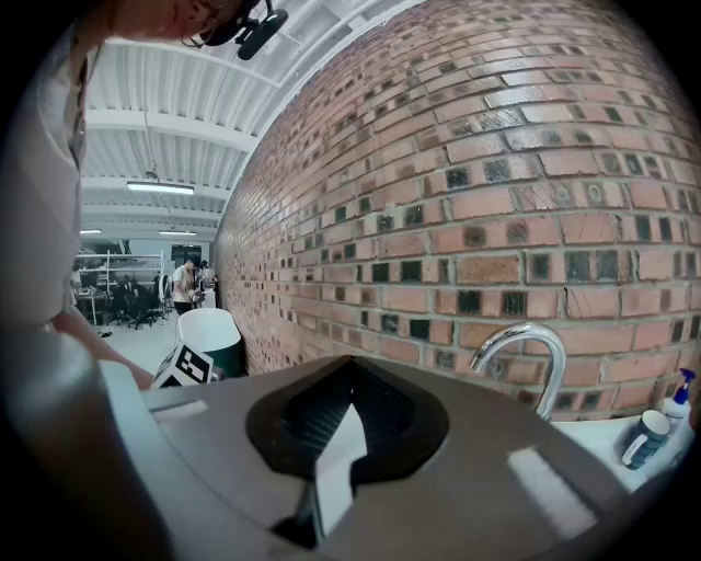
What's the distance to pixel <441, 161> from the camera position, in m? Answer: Roughly 0.281 m from the viewpoint.
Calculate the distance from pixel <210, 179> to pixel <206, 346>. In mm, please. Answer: Roughly 3087 mm.
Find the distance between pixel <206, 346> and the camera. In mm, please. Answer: Pixel <206, 346> sits about 1208 mm away.
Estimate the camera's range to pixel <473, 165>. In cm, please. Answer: It's roughly 24.1 cm from the lens.
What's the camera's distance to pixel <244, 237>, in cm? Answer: Depth: 131.3 cm.
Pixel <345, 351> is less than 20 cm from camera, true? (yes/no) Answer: No.
